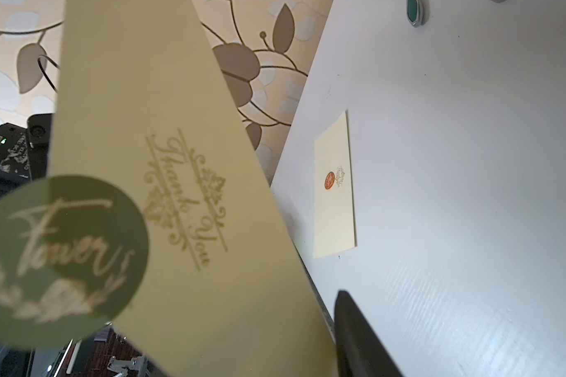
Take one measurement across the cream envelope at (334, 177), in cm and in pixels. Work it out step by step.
Physical size ≈ 21.5 cm
Edges: (334, 122), (334, 253)
Size in pixels = 253 − 122 = 131 px
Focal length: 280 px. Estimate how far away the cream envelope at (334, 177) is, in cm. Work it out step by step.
Depth = focal length × physical size ÷ size in pixels = 280 × 21.5 ÷ 131 = 46.0 cm
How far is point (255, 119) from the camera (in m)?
0.778
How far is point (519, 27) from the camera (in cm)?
24.3
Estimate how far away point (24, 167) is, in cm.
25.3
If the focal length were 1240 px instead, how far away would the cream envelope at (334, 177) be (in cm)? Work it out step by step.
Depth = focal length × physical size ÷ size in pixels = 1240 × 21.5 ÷ 131 = 203.5 cm
